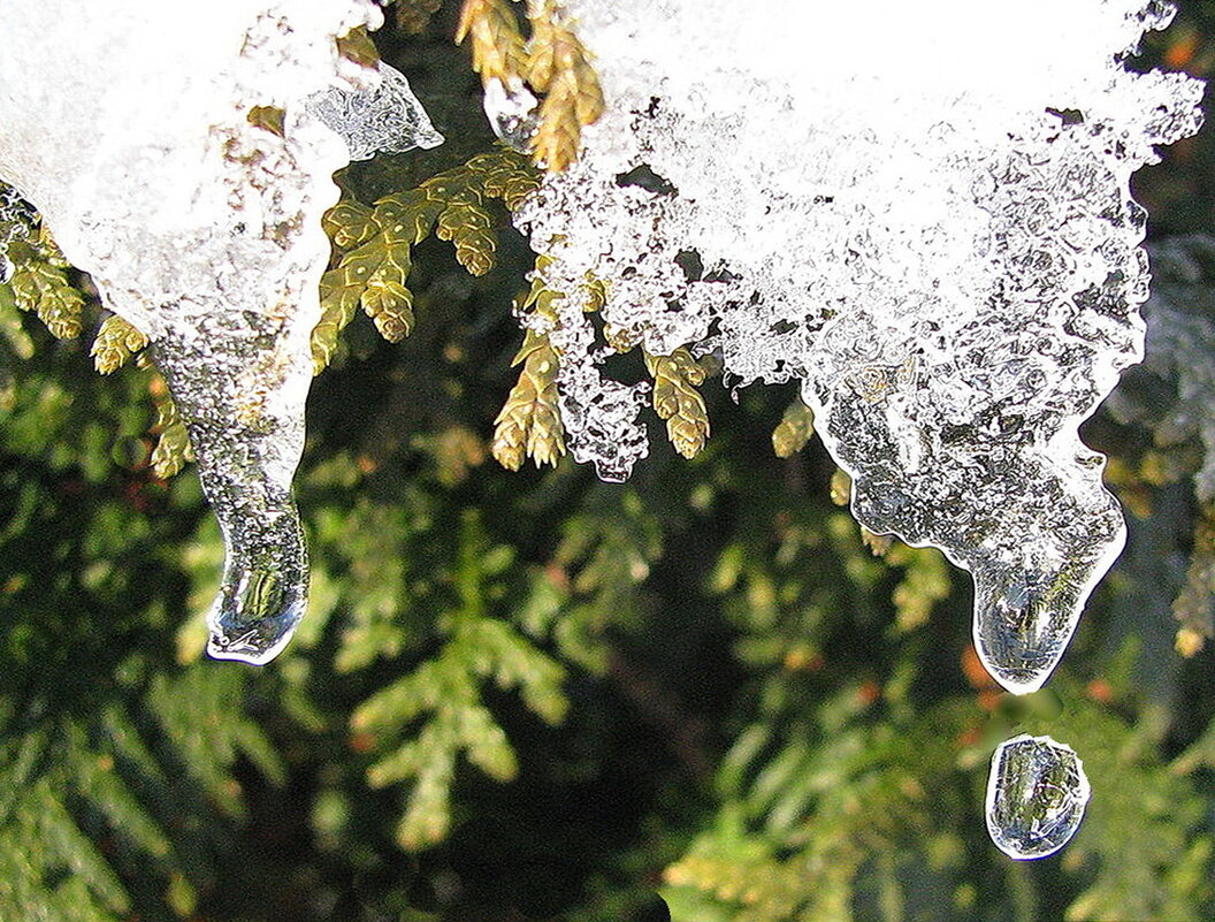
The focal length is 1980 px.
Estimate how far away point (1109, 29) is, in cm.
9.2
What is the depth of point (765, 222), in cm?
9.2
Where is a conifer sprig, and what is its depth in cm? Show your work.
Position in the image: (403, 229)
Endpoints: (312, 332), (521, 157)
Apparent size = √((521 - 312)² + (332 - 157)²) = 273 px
Physical size ≈ 1.4 cm
Distance from the camera = focal length × physical size / apparent size = 1980 × 1.4 / 273 = 10.2 cm
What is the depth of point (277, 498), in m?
0.09
